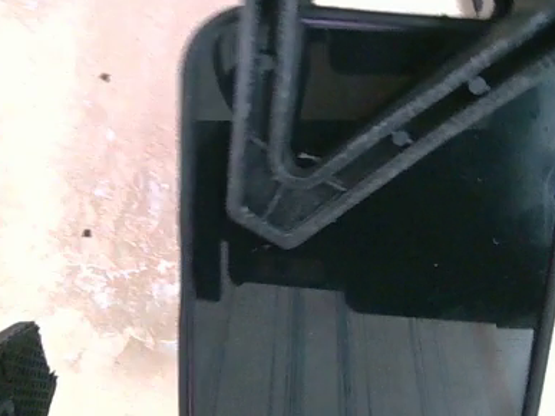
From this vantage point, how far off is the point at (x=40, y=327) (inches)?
10.5 inches
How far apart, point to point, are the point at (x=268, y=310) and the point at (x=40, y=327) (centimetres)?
18.9 centimetres
